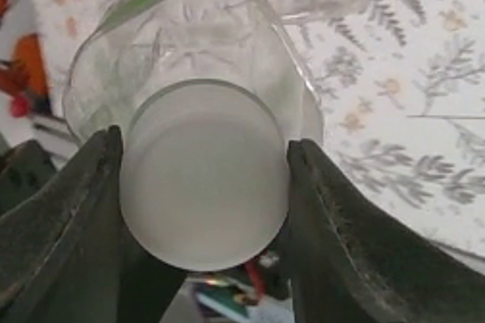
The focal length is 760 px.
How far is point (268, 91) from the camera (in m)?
0.167
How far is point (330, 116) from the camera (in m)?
0.468
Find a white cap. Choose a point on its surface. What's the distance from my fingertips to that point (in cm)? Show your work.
Where the fingertips would meet: at (208, 150), depth ≈ 14.9 cm
White cap: at (203, 175), depth ≈ 14.3 cm
Forward = object depth - fingertip depth = 14.3 - 14.9 = -0.6 cm
Right of the fingertips ≈ -0.1 cm
Down from the fingertips ≈ 0.4 cm
Straight-line distance = sqrt(forward^2 + right^2 + down^2) = sqrt((-0.6)^2 + (-0.1)^2 + 0.4^2) = 0.7 cm
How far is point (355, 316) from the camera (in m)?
0.077
